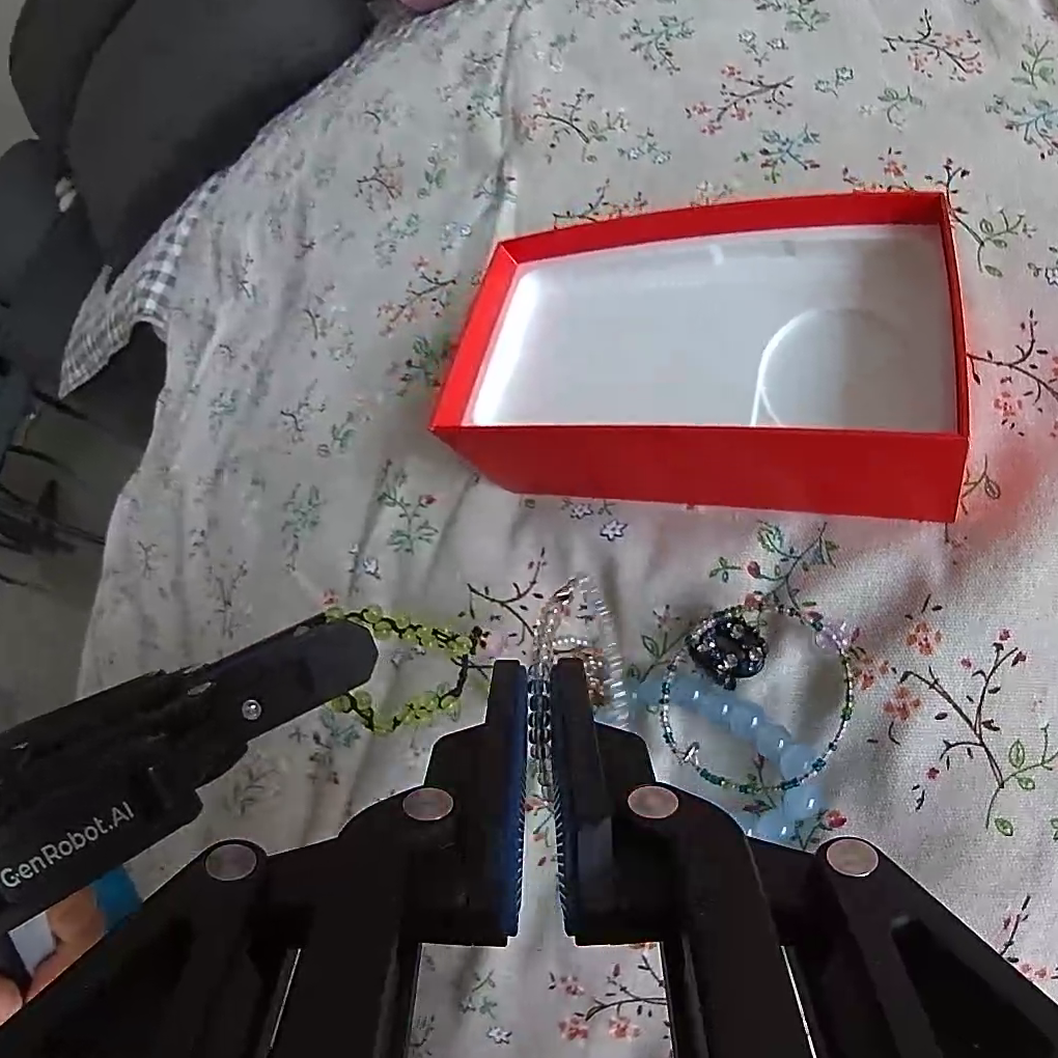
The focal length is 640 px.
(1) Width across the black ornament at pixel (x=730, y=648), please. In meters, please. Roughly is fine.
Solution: Just about 0.02 m.
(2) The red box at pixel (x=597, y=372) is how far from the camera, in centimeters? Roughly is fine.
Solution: Somewhere near 22 cm.
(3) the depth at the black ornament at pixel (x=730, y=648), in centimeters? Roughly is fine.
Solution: Maybe 19 cm.
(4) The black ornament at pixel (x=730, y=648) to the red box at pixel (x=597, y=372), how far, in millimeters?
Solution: roughly 106 mm
